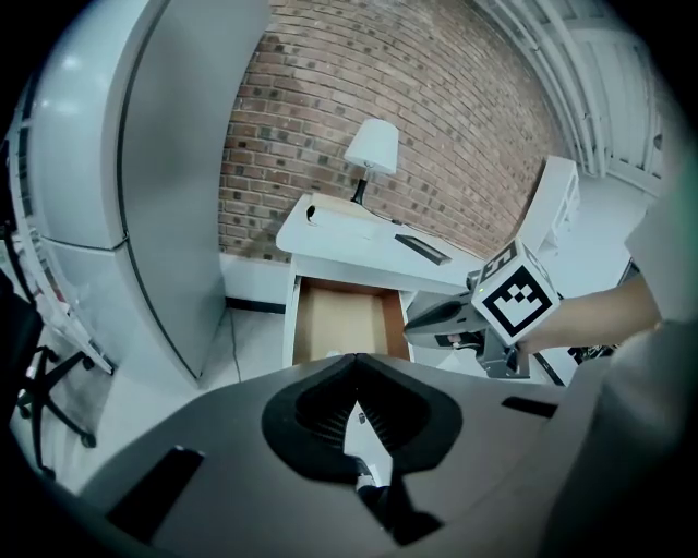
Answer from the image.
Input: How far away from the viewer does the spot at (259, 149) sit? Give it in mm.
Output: 546 mm, roughly.
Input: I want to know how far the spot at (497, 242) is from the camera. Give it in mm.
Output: Roughly 1195 mm from the viewpoint.
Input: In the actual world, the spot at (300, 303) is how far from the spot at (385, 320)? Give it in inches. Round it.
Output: Around 10 in.
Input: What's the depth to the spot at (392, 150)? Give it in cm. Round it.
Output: It's about 51 cm away.
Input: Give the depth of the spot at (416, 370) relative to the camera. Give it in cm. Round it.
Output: 8 cm.
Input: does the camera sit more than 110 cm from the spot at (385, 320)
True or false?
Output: False.
